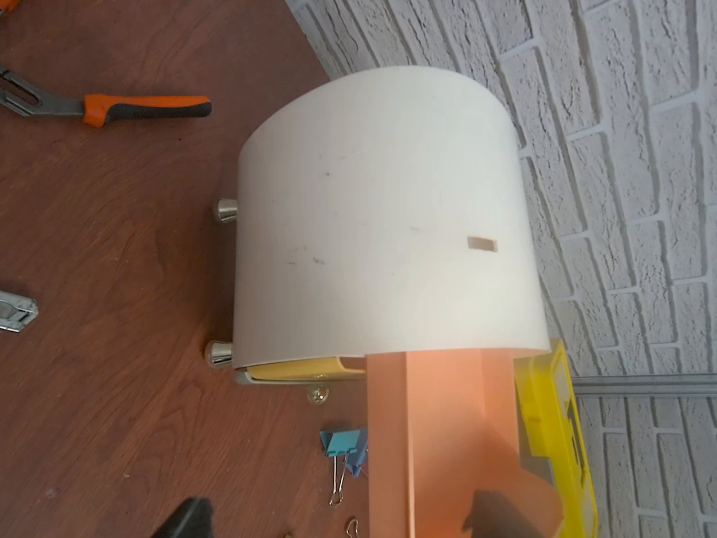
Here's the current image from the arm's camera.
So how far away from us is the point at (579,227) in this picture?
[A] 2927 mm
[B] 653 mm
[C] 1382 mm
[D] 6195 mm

B

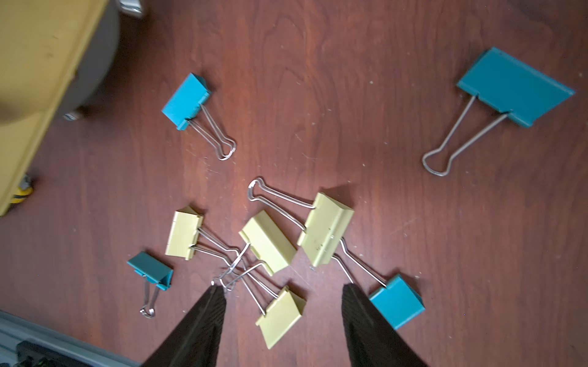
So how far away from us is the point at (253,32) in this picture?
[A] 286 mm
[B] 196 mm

B

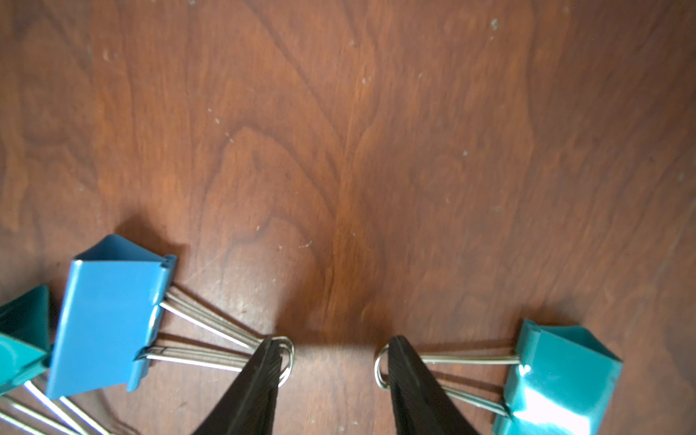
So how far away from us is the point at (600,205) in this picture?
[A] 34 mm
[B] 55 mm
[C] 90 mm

C

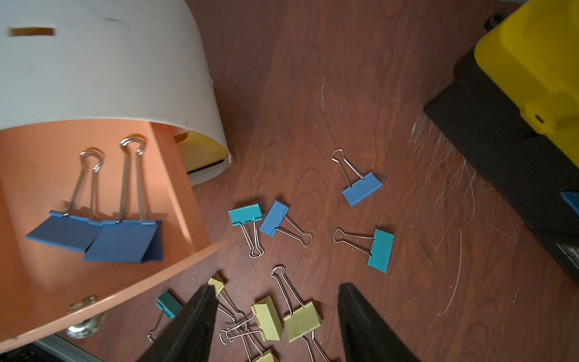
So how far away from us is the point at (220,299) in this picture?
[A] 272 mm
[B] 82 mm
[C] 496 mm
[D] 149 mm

B

